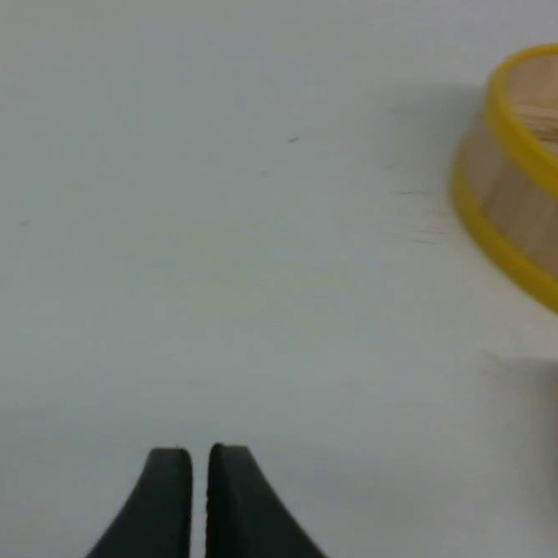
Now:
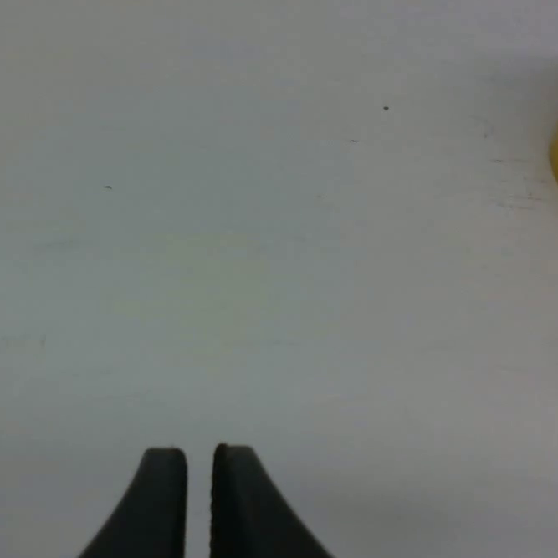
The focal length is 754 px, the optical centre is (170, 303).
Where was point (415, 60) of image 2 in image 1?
[322, 92]
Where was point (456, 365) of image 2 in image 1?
[365, 408]
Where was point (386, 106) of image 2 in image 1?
[295, 141]
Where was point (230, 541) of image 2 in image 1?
on the gripper
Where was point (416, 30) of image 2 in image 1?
[323, 60]
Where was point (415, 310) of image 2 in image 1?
[326, 354]
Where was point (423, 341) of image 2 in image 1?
[334, 385]
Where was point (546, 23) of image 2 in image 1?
[445, 49]
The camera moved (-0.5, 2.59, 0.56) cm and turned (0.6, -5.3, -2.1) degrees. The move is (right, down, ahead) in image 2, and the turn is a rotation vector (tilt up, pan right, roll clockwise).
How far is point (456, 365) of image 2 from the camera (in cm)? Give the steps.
In image 1: (365, 408)
Lens distortion: small
Corrected for the turn = (365, 408) rotated by (-0.6, 5.3, 2.1) degrees = (438, 428)
Parallax in y = 428 − 365 = 63 px
Pixels from centre = 428 − 303 = 125 px
Depth = (focal length × move down − pixels from centre × move ahead) ÷ parallax = (754 × 2.59 − 125 × 0.56) ÷ 63 = (1952.86 − 70) ÷ 63 = 1882.86 ÷ 63 = 29.9 cm
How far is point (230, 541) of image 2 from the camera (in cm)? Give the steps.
In image 1: it moves with the camera, so can't triangulate
Depth ≈ 9.6 cm
